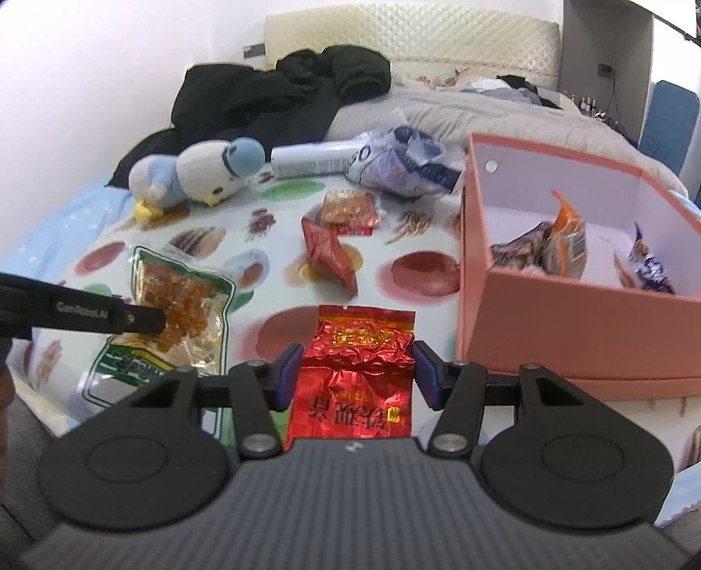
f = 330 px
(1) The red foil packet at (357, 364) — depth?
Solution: Depth: 13.5 cm.
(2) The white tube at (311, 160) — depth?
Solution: Depth: 56.8 cm.
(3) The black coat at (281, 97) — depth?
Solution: Depth: 67.7 cm.
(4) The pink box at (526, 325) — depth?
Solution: Depth: 18.0 cm.
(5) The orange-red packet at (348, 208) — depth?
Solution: Depth: 44.8 cm.
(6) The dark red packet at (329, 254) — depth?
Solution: Depth: 37.2 cm.
